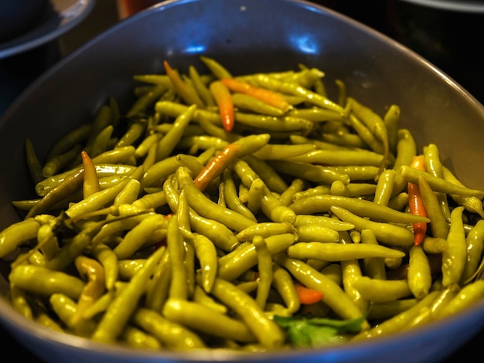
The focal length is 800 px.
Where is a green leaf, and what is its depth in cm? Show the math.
Position in the image: (317, 330)
Edge pixels: (274, 320), (360, 330)
Span in pixels = sqrt((360 - 274)^2 + (330 - 320)^2) = 87 px
Real span: about 4.3 cm
Depth = focal length * real span / span in pixels = 800 * 4.3 / 87 = 39.5 cm
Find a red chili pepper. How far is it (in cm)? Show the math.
Position in the image: (417, 201)
Edge pixels: (417, 155), (417, 245)
Span in pixels = 245 - 155 = 90 px
Real span: about 5.3 cm
Depth = focal length * real span / span in pixels = 800 * 5.3 / 90 = 47.1 cm
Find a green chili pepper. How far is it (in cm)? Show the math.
Position in the image: (125, 303)
Edge pixels: (99, 340), (162, 248)
Span in pixels = sqrt((162 - 99)^2 + (340 - 248)^2) = 112 px
Real span: about 5.4 cm
Depth = focal length * real span / span in pixels = 800 * 5.4 / 112 = 38.6 cm
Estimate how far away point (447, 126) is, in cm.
53.3
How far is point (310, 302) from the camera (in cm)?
41.7
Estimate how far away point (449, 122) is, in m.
0.531
